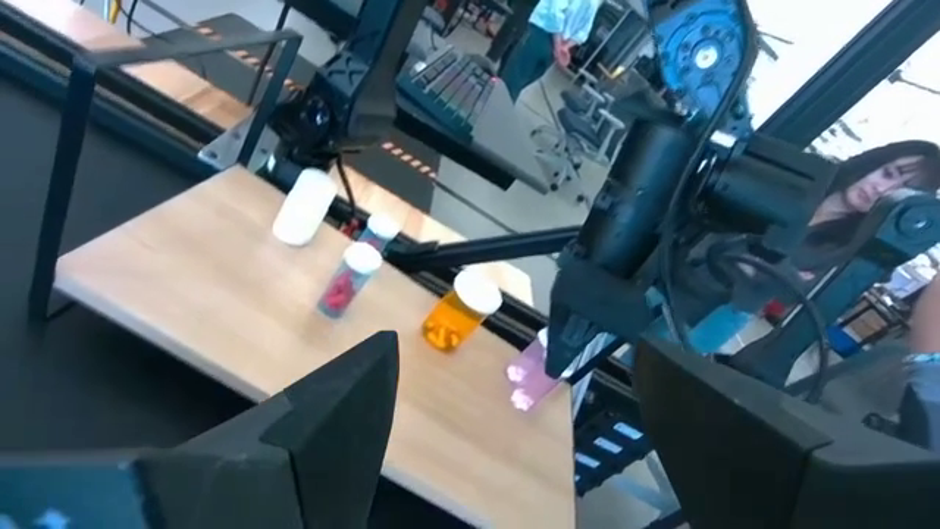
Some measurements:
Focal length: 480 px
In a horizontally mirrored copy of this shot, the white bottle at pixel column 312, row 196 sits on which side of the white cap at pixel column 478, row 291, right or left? right
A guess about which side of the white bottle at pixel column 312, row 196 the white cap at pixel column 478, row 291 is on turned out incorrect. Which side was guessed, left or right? left
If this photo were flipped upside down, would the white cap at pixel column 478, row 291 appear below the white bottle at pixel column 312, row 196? no
